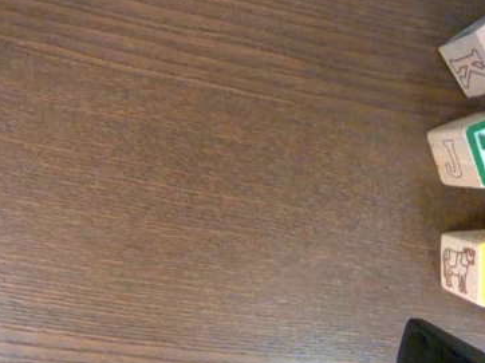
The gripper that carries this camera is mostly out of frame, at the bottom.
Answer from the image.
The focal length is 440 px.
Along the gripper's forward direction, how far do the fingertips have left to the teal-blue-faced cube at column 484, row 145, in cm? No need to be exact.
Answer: 12 centimetres
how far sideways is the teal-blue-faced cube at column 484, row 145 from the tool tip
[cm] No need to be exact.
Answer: 14 centimetres to the right
